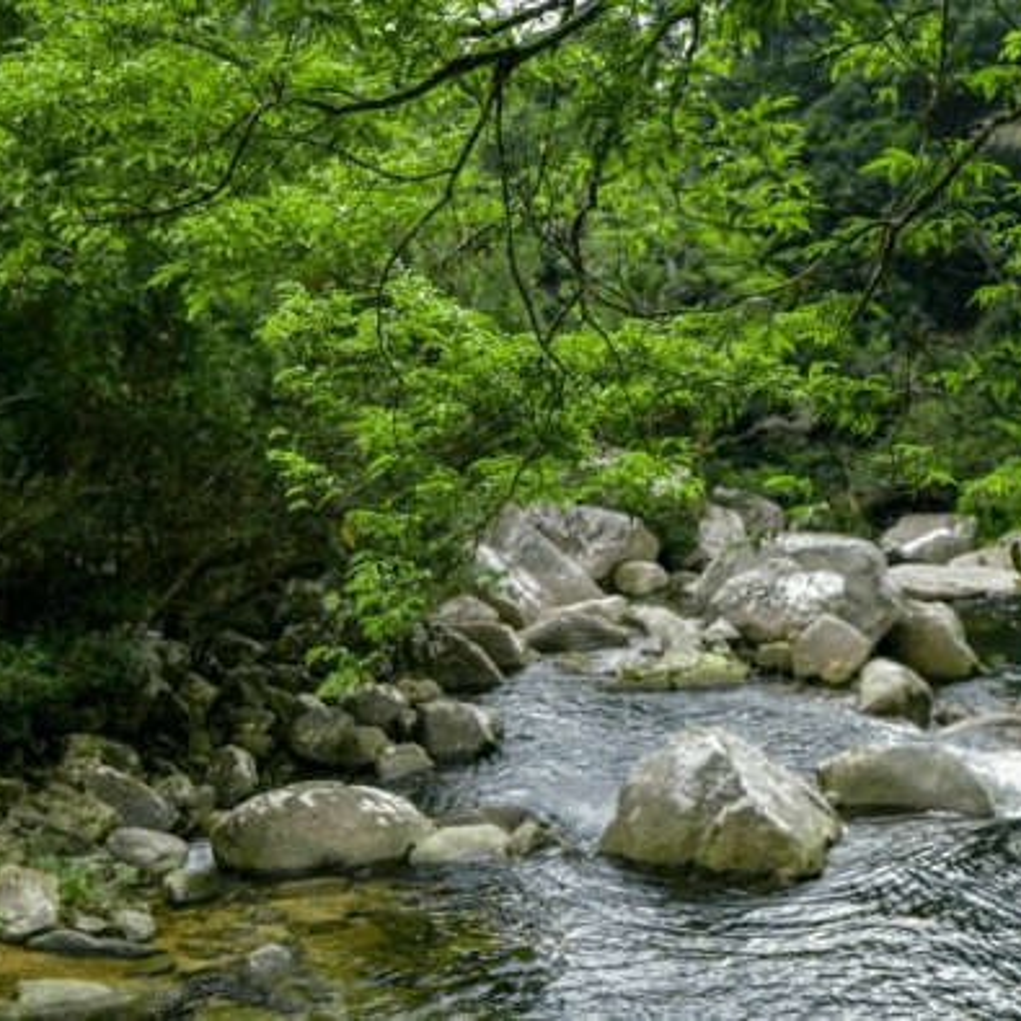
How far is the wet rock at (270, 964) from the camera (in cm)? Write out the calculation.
Edge pixels: (244, 964), (296, 964)
True size ≈ 27.9 cm
Size in the image = 296 − 244 = 52 px
Focal length ≈ 1370 px
Depth = focal length × true size / size in the image = 1370 × 27.9 / 52 = 735.1 cm
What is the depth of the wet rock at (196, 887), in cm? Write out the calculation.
Edge pixels: (162, 889), (223, 879)
True size ≈ 38.4 cm
Size in the image = √((223 − 162)² + (889 − 879)²) = 62 px
Depth = focal length × true size / size in the image = 1370 × 38.4 / 62 = 848.5 cm
